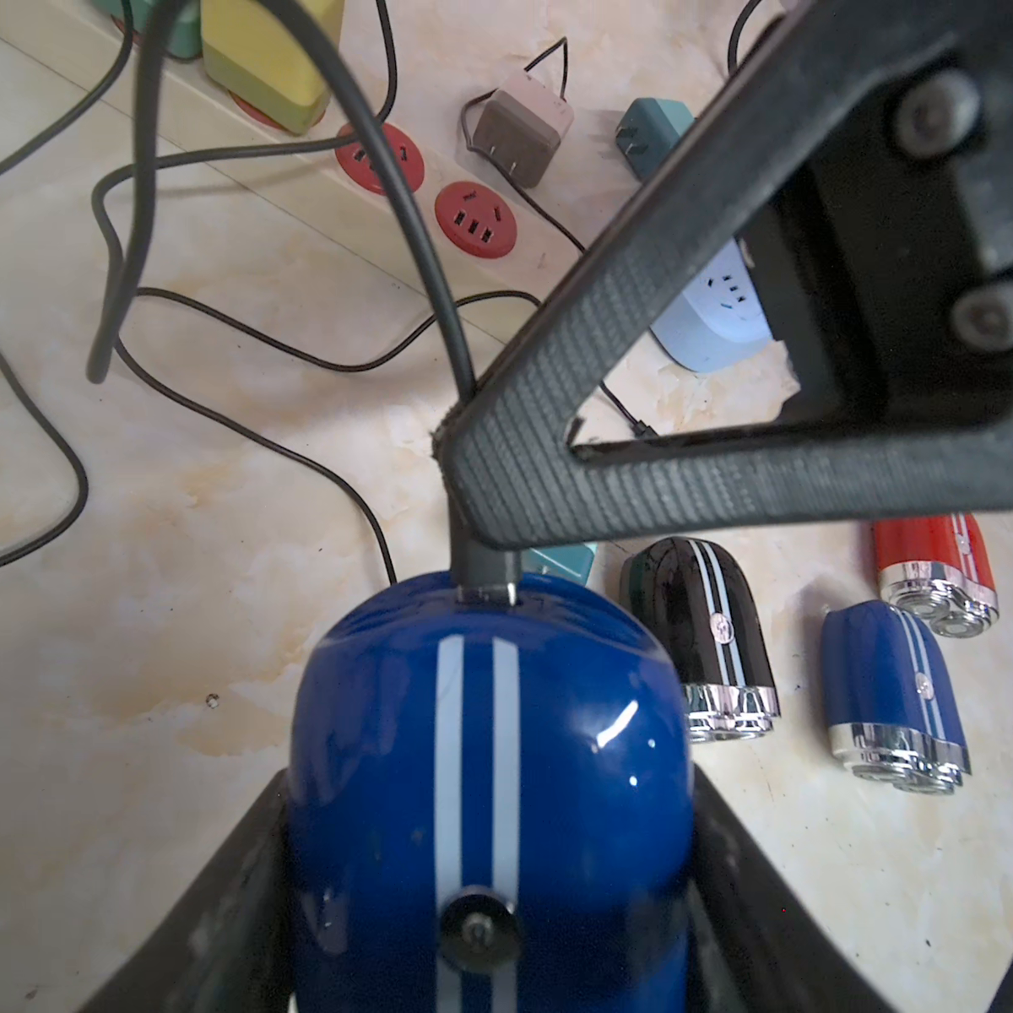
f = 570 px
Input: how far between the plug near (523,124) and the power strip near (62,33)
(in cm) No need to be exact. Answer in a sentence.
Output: I get 19 centimeters.
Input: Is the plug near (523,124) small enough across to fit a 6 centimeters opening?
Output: Yep
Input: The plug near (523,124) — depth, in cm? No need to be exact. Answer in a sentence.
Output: Its depth is about 29 centimeters.
